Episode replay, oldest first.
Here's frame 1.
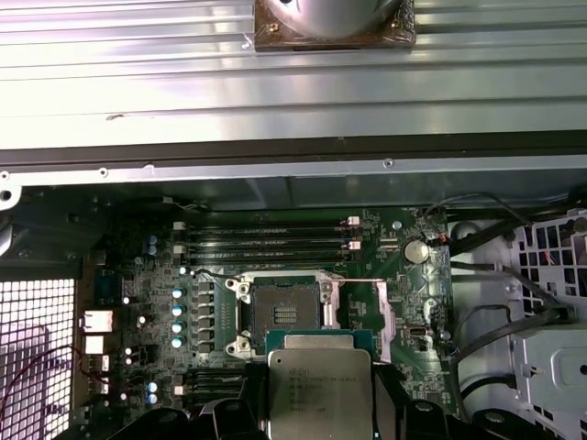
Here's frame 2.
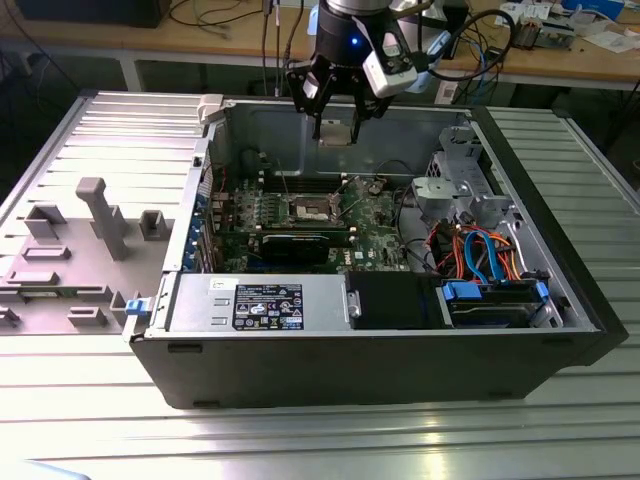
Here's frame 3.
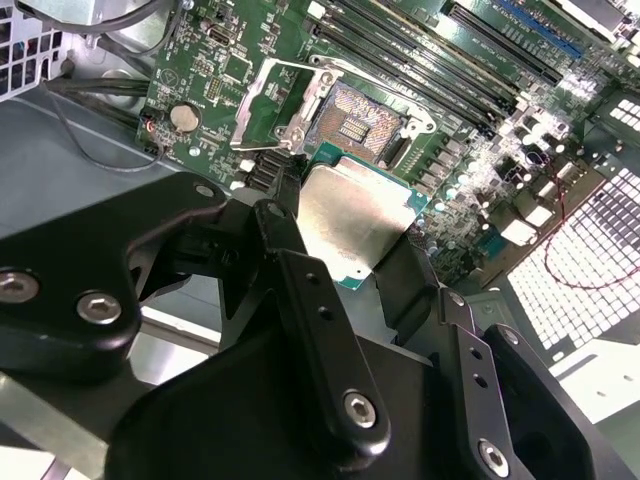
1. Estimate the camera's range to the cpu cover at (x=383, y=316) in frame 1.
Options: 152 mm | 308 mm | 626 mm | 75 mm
308 mm
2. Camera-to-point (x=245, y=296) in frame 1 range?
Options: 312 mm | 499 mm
312 mm
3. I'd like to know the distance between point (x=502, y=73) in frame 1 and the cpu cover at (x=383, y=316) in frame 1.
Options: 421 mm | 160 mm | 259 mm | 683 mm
259 mm
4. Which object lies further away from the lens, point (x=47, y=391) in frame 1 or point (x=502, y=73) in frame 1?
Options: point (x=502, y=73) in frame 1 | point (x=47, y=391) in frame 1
point (x=502, y=73) in frame 1
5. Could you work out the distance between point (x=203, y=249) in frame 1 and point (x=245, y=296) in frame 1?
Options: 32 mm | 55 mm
55 mm
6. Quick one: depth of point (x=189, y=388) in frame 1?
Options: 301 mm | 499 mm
301 mm
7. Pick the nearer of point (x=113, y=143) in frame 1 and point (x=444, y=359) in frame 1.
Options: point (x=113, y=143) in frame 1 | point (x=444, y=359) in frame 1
point (x=444, y=359) in frame 1
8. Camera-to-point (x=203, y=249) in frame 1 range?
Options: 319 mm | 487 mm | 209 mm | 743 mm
319 mm
